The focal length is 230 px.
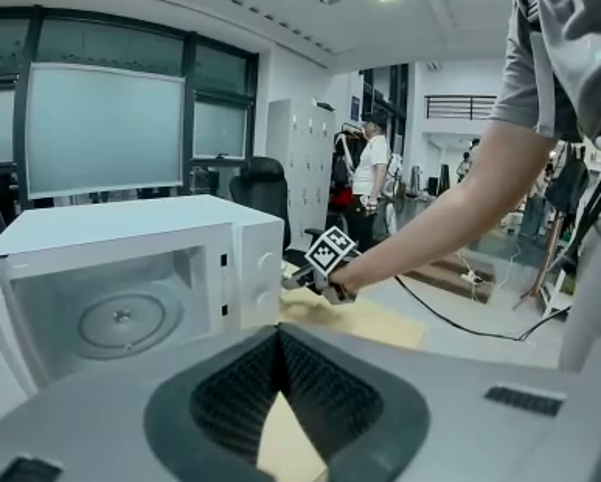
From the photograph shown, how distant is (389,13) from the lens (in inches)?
71.08

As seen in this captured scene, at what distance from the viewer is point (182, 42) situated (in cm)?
192.6

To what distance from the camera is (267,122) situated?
266.0cm

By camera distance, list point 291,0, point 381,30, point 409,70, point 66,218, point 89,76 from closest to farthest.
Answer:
point 66,218 → point 89,76 → point 291,0 → point 381,30 → point 409,70

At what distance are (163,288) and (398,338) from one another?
1.857 feet

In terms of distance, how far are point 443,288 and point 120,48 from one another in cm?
420.5

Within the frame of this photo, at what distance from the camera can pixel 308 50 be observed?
267.2 cm

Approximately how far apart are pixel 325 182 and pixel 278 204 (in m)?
1.762

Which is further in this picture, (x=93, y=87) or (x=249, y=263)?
(x=93, y=87)

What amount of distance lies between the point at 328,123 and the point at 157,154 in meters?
2.211

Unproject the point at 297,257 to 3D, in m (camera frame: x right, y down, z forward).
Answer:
(-0.022, 0.122, 1.740)

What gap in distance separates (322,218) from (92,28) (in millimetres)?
3682

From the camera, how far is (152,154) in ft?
6.978

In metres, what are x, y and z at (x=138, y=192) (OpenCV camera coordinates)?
(-1.760, -0.498, 2.169)

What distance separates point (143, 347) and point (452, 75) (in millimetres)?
8419

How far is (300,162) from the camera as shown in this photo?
2.774m

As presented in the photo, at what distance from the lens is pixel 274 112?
2556 millimetres

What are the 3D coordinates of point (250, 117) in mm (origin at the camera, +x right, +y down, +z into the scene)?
(-652, -1650, 2806)

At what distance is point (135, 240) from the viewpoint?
0.274 metres

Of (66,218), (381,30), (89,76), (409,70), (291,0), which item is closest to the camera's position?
(66,218)

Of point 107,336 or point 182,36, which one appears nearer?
point 107,336

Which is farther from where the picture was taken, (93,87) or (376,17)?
(376,17)

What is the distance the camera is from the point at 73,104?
1.361m
